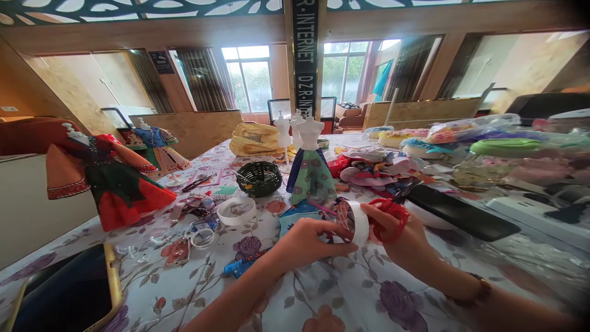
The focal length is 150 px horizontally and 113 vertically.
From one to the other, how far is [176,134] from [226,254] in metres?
3.491

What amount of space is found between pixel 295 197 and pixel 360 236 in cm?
16.7

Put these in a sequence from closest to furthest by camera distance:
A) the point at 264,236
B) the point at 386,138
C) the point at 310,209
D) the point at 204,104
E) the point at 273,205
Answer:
the point at 264,236, the point at 310,209, the point at 273,205, the point at 386,138, the point at 204,104

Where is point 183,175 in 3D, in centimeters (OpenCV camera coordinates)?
(-40.6, 3.8, 56.4)

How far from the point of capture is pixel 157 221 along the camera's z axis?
33.2 centimetres

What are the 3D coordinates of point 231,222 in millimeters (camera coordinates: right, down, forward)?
(-122, 154, 311)

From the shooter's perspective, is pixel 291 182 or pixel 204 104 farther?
pixel 204 104

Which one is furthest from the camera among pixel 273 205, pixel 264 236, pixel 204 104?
pixel 204 104

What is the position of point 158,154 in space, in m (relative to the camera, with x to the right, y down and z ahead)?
(-0.385, -0.055, 0.435)

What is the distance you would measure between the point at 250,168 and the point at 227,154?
46.2 centimetres

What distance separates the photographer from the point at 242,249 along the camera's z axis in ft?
0.831

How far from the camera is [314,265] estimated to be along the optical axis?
0.215 m

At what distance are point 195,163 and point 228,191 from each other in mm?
406

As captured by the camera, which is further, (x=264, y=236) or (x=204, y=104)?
(x=204, y=104)

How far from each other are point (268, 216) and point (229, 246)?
9.9cm

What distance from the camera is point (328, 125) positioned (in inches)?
120.22

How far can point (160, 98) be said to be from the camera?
7.441 feet

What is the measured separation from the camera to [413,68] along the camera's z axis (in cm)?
206.4

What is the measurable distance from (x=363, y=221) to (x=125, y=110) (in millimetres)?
3892

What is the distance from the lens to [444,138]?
1.699 feet

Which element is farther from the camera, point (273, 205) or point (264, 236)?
point (273, 205)

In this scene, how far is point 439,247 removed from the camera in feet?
0.778

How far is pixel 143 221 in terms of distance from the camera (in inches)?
13.14
